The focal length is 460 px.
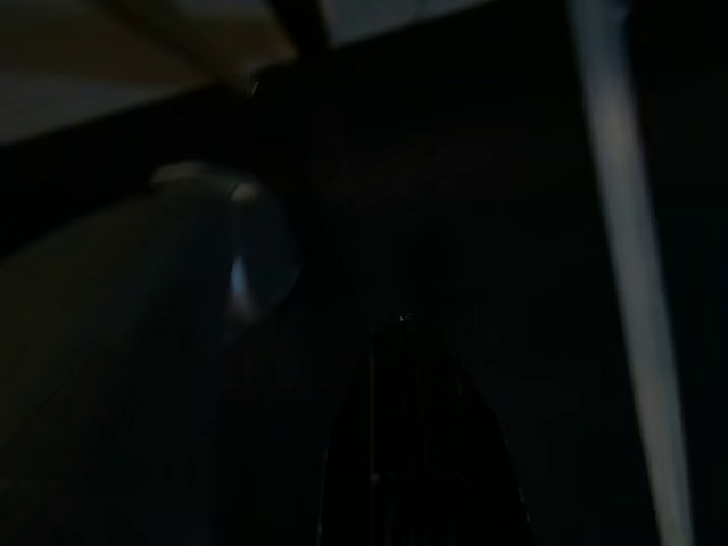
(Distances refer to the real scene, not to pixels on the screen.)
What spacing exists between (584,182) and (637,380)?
302 mm

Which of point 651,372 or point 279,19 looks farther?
point 651,372

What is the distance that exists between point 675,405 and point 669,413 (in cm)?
1.5

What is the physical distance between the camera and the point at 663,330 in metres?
0.632

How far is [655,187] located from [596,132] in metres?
0.108

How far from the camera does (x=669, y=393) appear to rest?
653 millimetres

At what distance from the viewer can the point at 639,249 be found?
0.610 metres

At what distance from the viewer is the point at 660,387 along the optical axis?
65.4 centimetres

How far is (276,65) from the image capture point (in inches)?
21.97

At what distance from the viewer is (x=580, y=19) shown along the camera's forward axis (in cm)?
55.0

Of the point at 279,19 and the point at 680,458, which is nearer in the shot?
the point at 279,19

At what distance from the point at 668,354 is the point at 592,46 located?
17.13 inches

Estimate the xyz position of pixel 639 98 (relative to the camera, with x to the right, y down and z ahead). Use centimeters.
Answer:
(34.7, -20.9, 56.5)

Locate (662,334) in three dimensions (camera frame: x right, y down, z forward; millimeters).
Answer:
(422, 101, 634)

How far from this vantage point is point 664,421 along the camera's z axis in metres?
0.662

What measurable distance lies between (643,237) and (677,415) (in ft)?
0.906

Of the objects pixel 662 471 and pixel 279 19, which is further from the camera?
pixel 662 471

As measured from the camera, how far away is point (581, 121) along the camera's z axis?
573 millimetres

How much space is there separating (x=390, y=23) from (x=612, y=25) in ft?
0.895

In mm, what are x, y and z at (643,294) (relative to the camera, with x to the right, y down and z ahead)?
(386, 42, 622)

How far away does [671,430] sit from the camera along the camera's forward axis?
0.660 m
